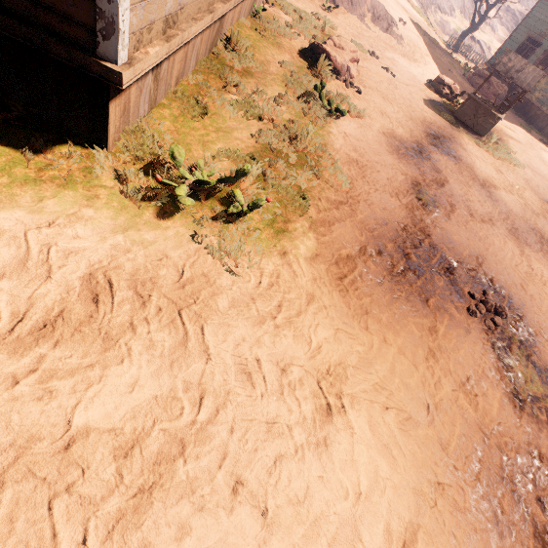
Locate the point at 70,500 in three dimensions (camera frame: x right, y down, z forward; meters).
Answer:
(-1.15, 1.28, 1.79)

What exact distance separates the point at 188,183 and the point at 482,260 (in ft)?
17.3

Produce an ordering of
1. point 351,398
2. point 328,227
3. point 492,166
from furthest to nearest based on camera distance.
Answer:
point 492,166 > point 328,227 > point 351,398

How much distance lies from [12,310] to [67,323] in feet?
1.20

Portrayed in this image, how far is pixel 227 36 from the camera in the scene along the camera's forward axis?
22.5 feet

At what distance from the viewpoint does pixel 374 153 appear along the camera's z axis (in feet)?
21.6

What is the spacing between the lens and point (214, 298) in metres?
2.92

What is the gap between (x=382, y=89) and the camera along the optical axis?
10.0 meters

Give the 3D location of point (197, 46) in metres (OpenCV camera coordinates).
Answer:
(-1.27, -3.80, 5.17)

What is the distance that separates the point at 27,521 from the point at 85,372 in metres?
0.80

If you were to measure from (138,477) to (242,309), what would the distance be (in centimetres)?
147

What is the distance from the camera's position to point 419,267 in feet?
15.4

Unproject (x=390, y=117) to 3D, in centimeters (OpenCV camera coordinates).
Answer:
(321, -430, 849)

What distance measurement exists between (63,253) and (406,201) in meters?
5.47

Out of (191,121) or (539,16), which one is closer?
(191,121)

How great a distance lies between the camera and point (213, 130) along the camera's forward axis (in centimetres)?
461

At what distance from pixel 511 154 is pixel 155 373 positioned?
13.9 metres

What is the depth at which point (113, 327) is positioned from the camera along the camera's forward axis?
7.94 feet

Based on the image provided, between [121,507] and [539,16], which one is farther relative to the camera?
[539,16]

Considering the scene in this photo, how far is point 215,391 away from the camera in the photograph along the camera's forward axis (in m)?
2.44

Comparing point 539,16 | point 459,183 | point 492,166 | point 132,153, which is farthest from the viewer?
point 539,16

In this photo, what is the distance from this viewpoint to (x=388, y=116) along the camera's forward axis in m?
8.49

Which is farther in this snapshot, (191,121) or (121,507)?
(191,121)
